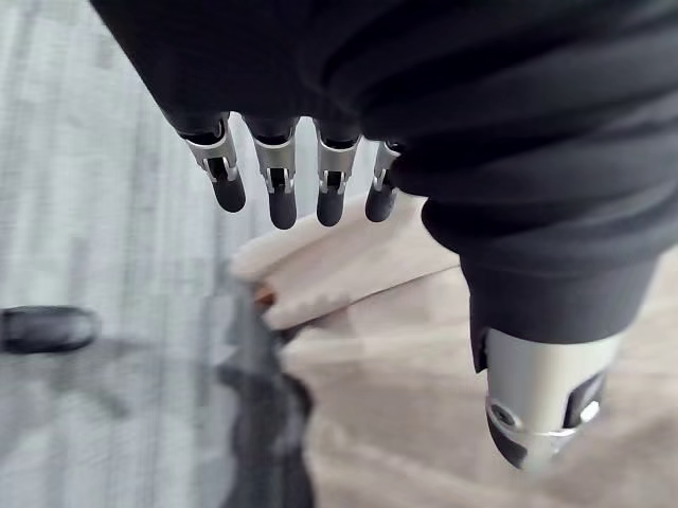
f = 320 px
From the camera, how far is the spot at (197, 277)? Answer: It's about 57.5 cm away.
Estimate depth: the spot at (515, 68). Answer: About 4.3 cm from the camera.
what depth is the spot at (126, 441) at Answer: Around 48.2 cm.
camera to the spot at (634, 287) distance pls Answer: 5.5 cm or so.
How far into the scene is the spot at (92, 223), counting from the camera? Answer: It's 51.8 cm away.
depth from camera for the spot at (23, 134) Answer: The camera is 49.9 cm from the spot at (23, 134).
distance from camera to the spot at (521, 362)? Answer: I'd estimate 6.9 cm.
